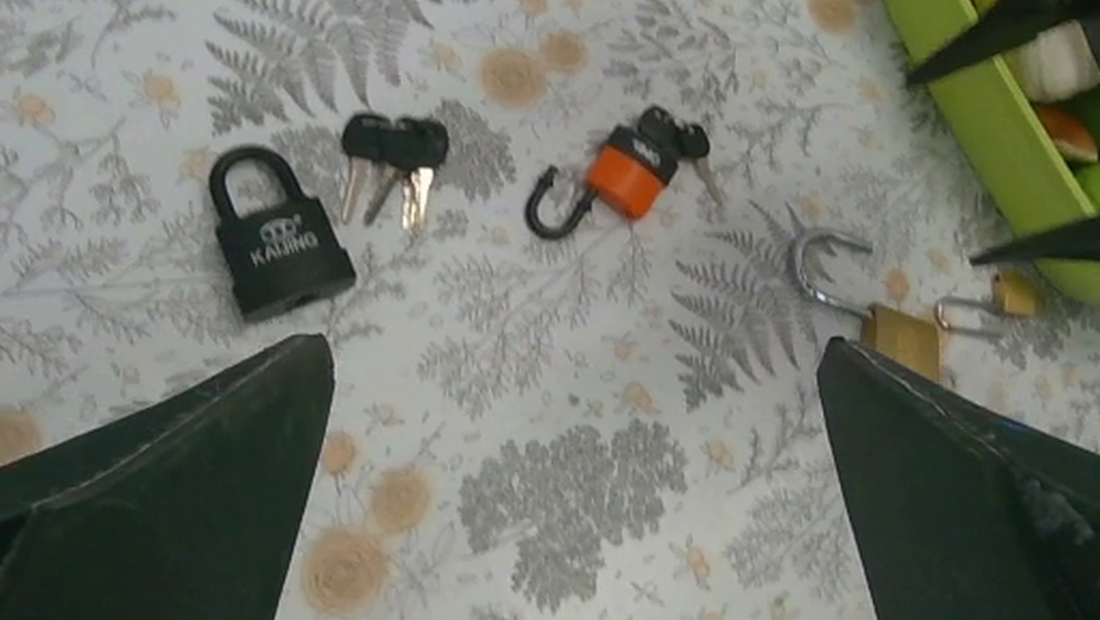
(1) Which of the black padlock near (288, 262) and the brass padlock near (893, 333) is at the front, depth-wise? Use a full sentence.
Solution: In the depth comparison of the black padlock near (288, 262) and the brass padlock near (893, 333), the closer one is the black padlock.
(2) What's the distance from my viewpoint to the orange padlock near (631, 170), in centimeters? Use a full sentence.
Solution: In this image, the depth of the orange padlock near (631, 170) is roughly 49.3cm.
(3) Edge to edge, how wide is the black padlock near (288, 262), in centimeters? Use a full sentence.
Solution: For the black padlock near (288, 262), the width is 5.1cm.
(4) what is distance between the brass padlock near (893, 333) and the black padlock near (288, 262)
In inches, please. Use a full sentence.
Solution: distance from the brass padlock near (893, 333) to the black padlock near (288, 262) is roughly 14.4in
